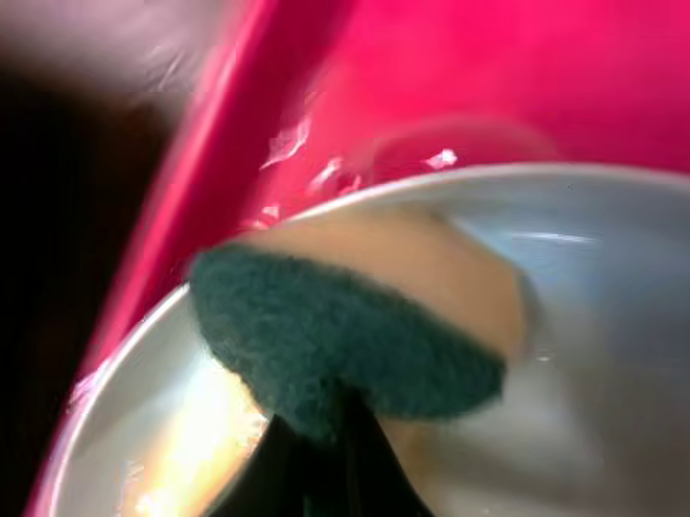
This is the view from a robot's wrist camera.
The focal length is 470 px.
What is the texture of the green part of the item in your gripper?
It looks rough and fibrous, like a scouring pad.
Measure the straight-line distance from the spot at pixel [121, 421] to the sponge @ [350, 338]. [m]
0.060 m
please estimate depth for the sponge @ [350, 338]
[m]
0.081 m
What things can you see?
I can see a two-tone sponge, a pale round dish, a bright pink tray-like surface and the dark tips of my gripper.
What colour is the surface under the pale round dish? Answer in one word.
Pink
